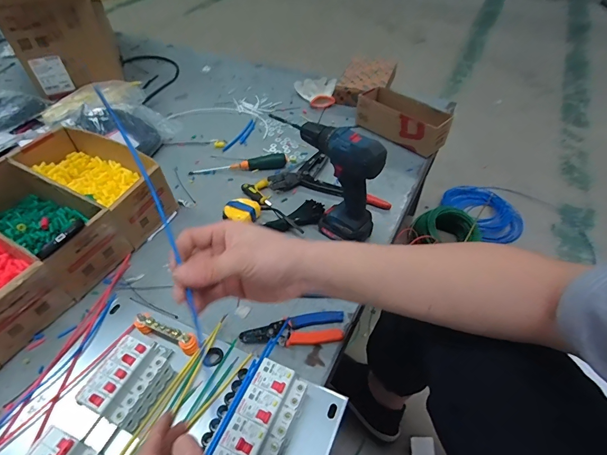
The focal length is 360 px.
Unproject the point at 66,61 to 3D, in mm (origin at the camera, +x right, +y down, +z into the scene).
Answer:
(-707, -497, 1073)

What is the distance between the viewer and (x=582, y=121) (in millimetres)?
2201

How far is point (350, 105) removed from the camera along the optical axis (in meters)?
1.092

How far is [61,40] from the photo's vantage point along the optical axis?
103.9 cm

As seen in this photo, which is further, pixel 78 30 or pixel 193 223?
pixel 78 30

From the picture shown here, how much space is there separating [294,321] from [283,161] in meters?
0.430

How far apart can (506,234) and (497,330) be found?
3.488ft

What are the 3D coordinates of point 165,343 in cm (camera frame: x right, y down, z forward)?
(-21.2, 17.8, 55.5)

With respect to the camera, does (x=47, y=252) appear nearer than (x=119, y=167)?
Yes

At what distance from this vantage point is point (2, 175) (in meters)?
0.713

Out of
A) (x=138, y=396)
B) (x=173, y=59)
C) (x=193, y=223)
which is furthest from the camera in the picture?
(x=173, y=59)

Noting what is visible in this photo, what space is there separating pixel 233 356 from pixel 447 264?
334 millimetres

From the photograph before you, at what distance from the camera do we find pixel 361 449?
843 millimetres

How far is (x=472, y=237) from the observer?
1258mm

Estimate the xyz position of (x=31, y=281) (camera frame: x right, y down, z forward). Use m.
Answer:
(-0.406, 0.080, 0.537)

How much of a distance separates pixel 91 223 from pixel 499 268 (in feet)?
1.939

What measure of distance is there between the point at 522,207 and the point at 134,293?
1.452 meters

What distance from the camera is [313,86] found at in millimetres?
1136

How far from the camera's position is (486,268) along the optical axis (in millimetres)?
371

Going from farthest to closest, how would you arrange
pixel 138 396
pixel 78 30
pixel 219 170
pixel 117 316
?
pixel 78 30
pixel 219 170
pixel 117 316
pixel 138 396

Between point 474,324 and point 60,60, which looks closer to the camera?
point 474,324

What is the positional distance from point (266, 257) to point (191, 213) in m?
0.489

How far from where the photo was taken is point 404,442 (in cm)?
85.2
